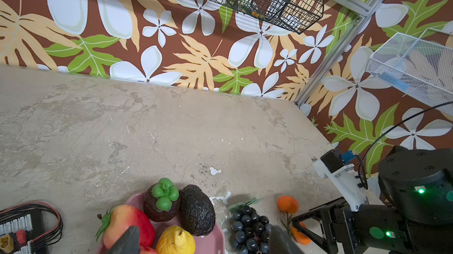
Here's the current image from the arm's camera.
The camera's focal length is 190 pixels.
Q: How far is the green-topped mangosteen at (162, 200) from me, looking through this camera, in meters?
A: About 0.284 m from the camera.
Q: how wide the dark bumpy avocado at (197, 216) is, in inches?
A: Just about 2.2 in.
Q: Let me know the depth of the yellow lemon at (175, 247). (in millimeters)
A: Close to 255 mm.
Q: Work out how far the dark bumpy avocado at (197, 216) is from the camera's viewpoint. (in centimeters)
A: Estimated at 29.2 cm.
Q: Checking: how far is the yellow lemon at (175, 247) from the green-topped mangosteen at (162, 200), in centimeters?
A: Around 6.3 cm, point to point.
